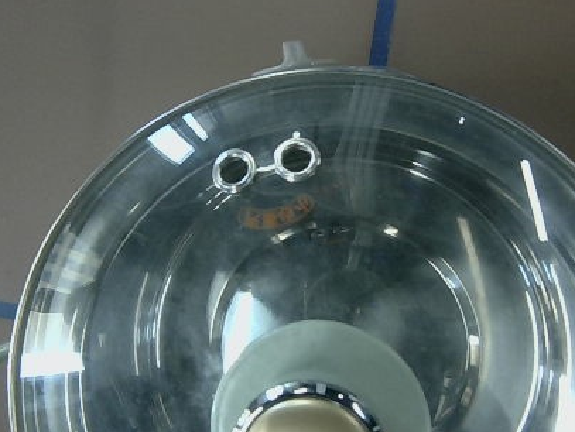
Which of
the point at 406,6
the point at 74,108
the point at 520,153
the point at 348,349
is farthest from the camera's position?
the point at 74,108

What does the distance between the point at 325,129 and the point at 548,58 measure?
0.544 ft

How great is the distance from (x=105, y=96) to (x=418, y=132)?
0.22 m

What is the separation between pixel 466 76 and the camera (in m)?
0.35

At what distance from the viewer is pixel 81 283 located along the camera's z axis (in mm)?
260

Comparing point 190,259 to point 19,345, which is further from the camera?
point 190,259

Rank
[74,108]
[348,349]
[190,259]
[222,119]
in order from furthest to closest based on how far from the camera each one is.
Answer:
[74,108]
[190,259]
[222,119]
[348,349]

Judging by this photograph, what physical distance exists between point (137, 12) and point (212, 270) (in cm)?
17.9

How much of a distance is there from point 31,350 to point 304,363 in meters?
0.12

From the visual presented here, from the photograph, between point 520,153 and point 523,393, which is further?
point 523,393

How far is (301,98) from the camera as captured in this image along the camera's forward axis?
24.5 centimetres

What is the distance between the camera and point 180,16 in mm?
381

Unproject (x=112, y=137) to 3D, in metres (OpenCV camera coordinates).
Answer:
(-0.103, -0.046, 0.389)

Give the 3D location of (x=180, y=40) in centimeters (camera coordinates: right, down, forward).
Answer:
(-6.2, -10.1, 38.1)

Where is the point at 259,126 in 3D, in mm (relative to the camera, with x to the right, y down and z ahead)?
(-11, -35, 254)

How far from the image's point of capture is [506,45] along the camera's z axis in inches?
13.84

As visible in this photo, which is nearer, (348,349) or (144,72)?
(348,349)

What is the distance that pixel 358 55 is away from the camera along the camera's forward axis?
365mm

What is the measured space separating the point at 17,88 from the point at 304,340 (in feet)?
0.94

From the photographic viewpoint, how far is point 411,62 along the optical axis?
360 millimetres

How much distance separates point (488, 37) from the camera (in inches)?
13.90

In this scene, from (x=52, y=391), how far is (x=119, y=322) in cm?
3.7

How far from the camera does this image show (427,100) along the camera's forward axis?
0.23m
